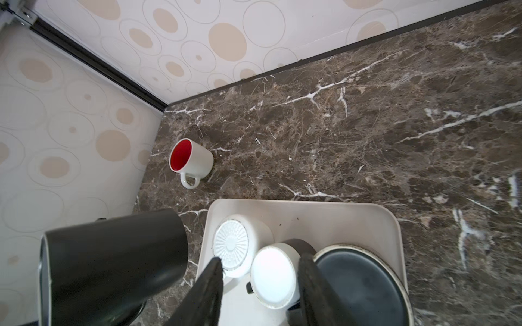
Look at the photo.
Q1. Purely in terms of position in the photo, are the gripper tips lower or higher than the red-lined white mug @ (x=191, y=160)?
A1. lower

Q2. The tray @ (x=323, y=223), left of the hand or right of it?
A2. right

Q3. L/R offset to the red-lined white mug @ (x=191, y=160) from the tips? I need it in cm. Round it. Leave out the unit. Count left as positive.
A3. +16

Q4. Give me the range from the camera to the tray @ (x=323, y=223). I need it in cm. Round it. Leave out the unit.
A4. 32

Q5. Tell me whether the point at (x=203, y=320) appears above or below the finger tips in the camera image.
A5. below

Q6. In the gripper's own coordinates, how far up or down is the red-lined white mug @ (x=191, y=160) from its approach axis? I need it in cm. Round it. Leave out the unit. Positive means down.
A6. +11

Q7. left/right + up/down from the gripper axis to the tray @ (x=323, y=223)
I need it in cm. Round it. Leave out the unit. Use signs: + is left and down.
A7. -11, +15

